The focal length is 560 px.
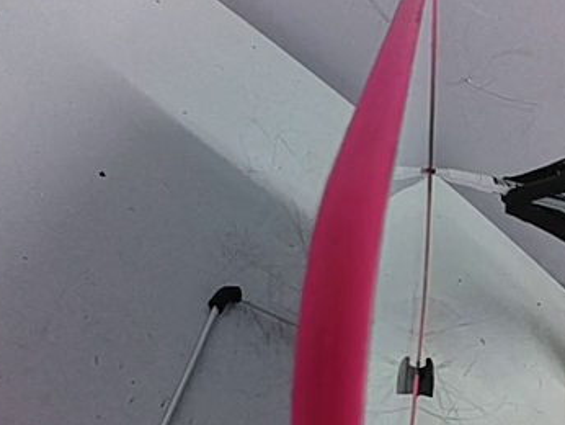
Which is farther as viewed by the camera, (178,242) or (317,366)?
(178,242)

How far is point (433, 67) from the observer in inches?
25.97

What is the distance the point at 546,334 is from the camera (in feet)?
1.837

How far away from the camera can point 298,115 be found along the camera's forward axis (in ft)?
1.958

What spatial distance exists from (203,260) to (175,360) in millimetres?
86

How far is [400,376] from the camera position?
0.404m

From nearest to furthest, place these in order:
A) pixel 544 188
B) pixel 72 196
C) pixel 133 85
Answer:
pixel 544 188, pixel 72 196, pixel 133 85

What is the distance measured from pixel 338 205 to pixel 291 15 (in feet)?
2.297

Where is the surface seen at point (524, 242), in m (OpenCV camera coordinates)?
(0.316, 0.037, 0.678)

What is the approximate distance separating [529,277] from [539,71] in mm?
255

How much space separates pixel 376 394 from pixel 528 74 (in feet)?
1.460

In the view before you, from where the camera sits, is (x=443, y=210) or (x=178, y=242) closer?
(x=178, y=242)

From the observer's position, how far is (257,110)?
55.9 cm

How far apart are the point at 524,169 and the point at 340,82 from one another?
26.6cm

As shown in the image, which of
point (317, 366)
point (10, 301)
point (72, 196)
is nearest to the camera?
point (317, 366)

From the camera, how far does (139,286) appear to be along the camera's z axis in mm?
345

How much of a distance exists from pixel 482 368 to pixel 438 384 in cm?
6.9

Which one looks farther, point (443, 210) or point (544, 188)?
point (443, 210)

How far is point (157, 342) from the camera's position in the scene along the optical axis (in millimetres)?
325

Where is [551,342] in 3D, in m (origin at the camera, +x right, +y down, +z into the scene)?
(0.299, 0.144, 0.558)

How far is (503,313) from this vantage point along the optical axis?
0.543 m

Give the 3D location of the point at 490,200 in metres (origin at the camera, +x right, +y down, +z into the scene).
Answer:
(0.265, -0.018, 0.675)

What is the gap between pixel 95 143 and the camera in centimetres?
41.3
